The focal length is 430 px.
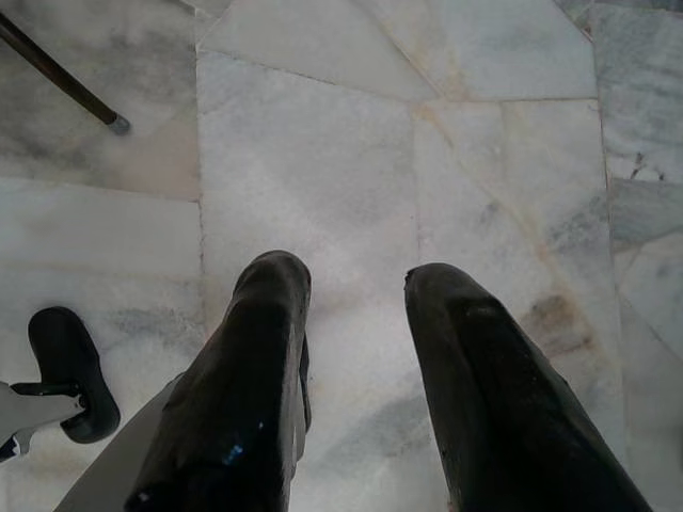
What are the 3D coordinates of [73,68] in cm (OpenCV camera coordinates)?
(-38.2, -26.0, 59.7)

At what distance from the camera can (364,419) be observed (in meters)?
0.613

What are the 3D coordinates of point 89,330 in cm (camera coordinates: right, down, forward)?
(-35.2, 11.0, 58.7)

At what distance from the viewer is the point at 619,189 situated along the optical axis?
66.7 centimetres

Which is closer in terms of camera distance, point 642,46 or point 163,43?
point 163,43

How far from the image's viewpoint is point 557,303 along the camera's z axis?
2.123 feet

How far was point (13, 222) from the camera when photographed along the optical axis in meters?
0.582

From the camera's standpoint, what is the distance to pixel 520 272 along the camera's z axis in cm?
64.4

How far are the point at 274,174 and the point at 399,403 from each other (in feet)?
1.248

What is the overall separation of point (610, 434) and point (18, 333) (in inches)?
34.71

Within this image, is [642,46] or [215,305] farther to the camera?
[642,46]

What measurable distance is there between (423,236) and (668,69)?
0.486 metres

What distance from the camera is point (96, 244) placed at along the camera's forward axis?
0.591m

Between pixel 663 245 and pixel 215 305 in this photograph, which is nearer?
pixel 215 305

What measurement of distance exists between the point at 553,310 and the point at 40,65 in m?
0.749

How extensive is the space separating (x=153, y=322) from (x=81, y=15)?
449 millimetres

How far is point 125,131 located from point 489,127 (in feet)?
1.750

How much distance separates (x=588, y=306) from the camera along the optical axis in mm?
651

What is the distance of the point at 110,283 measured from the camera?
591 millimetres

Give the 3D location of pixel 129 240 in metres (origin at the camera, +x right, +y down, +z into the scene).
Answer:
(-0.299, -0.015, 0.595)

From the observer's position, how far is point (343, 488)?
0.605 m
